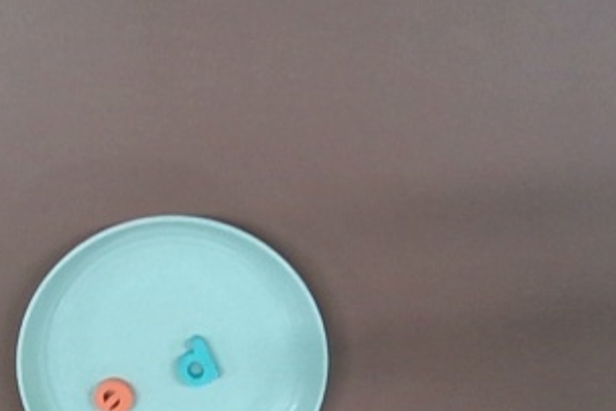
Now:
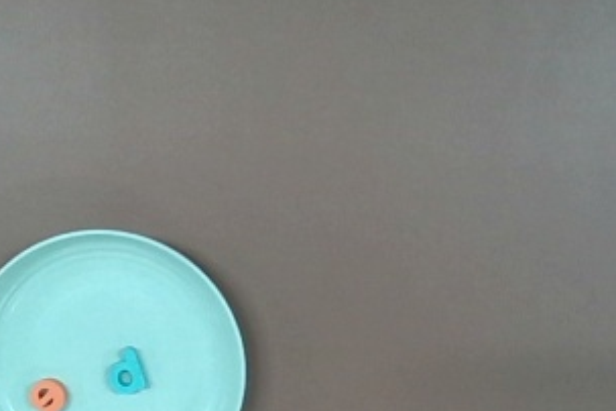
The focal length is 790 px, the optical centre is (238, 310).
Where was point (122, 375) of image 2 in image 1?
[192, 366]
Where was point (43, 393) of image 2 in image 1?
[109, 395]
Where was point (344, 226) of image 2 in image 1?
[420, 183]
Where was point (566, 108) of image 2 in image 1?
out of view
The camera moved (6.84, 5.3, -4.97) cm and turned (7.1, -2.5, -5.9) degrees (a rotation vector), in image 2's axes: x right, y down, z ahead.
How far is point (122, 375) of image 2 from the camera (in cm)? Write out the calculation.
Same point in image 1: (192, 366)
Lens distortion: small
With the camera's turn undone = (192, 366) rotated by (-7.1, 2.5, 5.9) degrees = (215, 462)
Shift in x = 215 - 122 = 93 px
Pixels from centre = 215 - 238 = -23 px
Depth = (focal length * move right - pixels from centre * move ahead) / shift = (790 * 6.84 - (-23) * (-4.97)) / 93 = (5403.6 - 114.31) / 93 = 5289.29 / 93 = 56.9 cm
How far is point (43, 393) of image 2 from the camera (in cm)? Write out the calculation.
Same point in image 1: (109, 395)
Lens distortion: small
With the camera's turn undone = (109, 395) rotated by (-7.1, 2.5, 5.9) degrees = (129, 483)
Shift in y = 483 - 393 = 90 px
Pixels from centre = 483 - 310 = 173 px
Depth = (focal length * move down - pixels from centre * move ahead) / shift = (790 * 5.3 - 173 * (-4.97)) / 90 = (4187 - (-859.81)) / 90 = 5046.81 / 90 = 56.1 cm
